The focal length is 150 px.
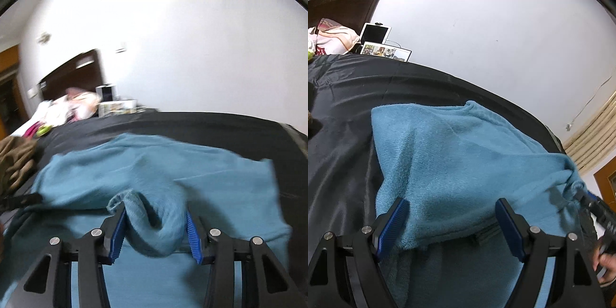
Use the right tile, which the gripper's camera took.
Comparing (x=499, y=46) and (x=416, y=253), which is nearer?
(x=416, y=253)

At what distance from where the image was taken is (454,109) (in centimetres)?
25.5

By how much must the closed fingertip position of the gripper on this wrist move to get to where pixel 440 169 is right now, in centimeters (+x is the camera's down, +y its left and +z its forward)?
(-2.6, 1.0, 0.9)

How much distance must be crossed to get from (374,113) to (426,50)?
0.857m

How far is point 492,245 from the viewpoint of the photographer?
14.1 cm

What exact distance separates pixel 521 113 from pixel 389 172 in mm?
536

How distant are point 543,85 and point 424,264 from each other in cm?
111.9

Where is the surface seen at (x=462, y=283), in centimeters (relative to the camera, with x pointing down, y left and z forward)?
(12.7, -0.3, 10.1)

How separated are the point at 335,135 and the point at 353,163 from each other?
5.4 cm

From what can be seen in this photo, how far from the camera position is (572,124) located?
993 mm

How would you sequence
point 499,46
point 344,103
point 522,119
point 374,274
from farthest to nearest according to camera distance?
point 499,46, point 522,119, point 344,103, point 374,274

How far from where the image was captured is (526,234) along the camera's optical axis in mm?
68

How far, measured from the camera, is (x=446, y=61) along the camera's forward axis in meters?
0.800

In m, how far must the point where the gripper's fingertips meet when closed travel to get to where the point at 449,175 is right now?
0.023

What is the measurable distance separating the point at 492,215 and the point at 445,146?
87mm

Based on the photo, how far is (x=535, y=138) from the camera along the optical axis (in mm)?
443

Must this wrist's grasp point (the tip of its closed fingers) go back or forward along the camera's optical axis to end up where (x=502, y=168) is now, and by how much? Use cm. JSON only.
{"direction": "forward", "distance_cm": 5.6}

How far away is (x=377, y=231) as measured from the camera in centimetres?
6.3

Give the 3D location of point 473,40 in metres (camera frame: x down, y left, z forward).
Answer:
(-0.694, -0.083, 0.683)

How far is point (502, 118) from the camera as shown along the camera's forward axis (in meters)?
0.326

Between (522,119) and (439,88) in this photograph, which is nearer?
(439,88)

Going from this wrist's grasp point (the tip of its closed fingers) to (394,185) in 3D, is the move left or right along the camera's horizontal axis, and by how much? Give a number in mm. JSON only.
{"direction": "left", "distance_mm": 45}

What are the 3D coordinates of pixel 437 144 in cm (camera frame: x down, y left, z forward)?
(-1.0, 2.6, 14.9)

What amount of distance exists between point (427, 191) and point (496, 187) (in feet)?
0.261

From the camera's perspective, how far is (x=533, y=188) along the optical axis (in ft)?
0.586

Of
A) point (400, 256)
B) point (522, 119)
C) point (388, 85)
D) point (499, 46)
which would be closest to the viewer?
point (400, 256)
